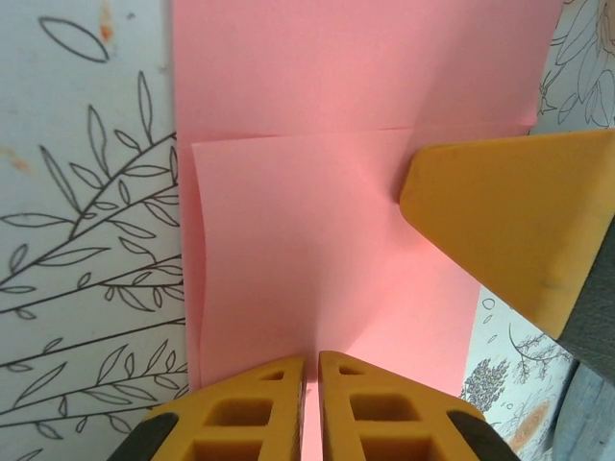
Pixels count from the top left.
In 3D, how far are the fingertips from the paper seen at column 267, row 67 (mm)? approx. 70 mm
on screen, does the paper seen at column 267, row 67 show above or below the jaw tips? above
